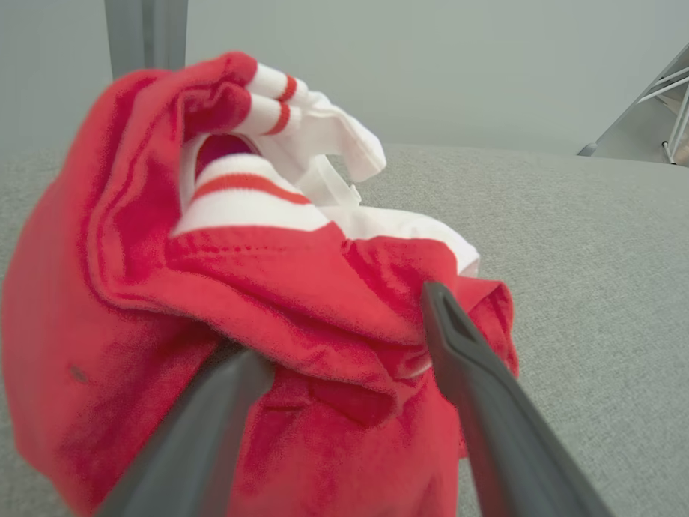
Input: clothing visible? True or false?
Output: true
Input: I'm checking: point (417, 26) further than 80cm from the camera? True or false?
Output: false
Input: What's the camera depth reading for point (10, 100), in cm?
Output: 38.5
